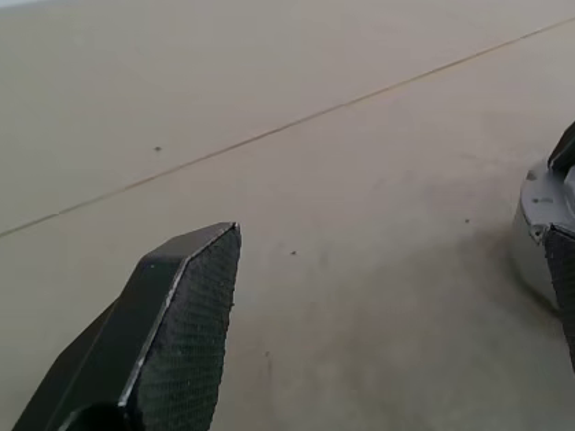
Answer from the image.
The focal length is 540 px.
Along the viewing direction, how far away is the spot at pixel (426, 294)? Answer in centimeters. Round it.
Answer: 22
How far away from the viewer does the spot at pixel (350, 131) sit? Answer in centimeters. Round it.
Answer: 33
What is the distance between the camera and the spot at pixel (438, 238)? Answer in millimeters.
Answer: 243
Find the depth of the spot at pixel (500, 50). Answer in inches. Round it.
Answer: 17
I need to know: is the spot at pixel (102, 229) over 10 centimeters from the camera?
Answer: yes
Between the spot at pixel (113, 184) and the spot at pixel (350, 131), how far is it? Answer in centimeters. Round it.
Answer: 14
